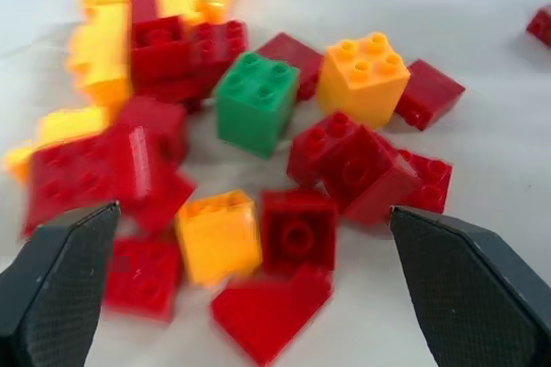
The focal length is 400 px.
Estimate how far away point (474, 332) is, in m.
0.07
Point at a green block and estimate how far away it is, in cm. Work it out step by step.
Location: (256, 99)
Edge pixels: (234, 146), (272, 60)
Span in the image = √((272 − 234)² + (146 − 60)²) = 94 px
Physical span ≈ 4.6 cm
Distance = focal length × physical span / span in the image = 400 × 4.6 / 94 = 19.6 cm
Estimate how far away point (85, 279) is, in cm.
7.9
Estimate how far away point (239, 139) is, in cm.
20.5
